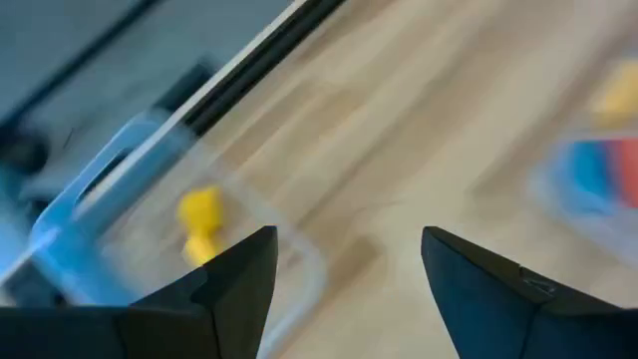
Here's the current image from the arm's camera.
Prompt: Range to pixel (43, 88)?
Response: 136.5 cm

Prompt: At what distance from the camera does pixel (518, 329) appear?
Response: 6.2 cm

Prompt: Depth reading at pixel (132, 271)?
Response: 30.4 cm

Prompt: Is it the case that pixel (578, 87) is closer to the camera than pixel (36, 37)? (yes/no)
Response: yes

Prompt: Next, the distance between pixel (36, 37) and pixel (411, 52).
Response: 179.9 cm

